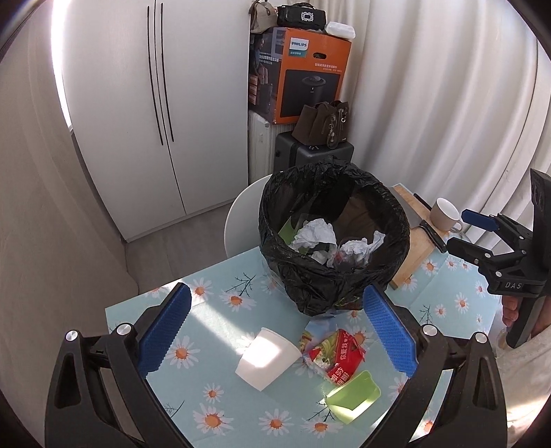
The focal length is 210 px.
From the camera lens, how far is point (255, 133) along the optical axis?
124.4cm

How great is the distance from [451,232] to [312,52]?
3.232 feet

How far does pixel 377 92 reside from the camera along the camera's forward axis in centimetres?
86.2

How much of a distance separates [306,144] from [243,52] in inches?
24.93

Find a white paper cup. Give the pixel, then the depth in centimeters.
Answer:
[266,357], 27.2 centimeters

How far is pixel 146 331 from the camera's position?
0.066 m

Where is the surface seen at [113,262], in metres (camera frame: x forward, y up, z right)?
(0.866, -0.200, -0.835)

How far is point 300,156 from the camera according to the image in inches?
40.77

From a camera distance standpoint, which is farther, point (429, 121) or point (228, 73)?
point (228, 73)

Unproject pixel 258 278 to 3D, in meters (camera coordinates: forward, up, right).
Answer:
(0.426, -0.110, -0.035)

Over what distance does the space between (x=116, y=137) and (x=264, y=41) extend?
89.9cm

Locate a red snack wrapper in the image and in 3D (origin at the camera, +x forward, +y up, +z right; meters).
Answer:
(338, 357), at (0.301, -0.225, 0.106)

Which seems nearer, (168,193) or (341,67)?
(341,67)

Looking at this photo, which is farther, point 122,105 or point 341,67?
point 341,67

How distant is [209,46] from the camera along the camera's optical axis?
0.759 meters

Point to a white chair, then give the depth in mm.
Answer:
(238,214), 498 mm

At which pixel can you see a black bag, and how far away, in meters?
(332, 235), 0.386 meters

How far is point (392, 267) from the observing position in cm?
24.6

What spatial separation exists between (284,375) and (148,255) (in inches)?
50.76

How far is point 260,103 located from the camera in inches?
42.19

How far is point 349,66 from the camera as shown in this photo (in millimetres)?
923
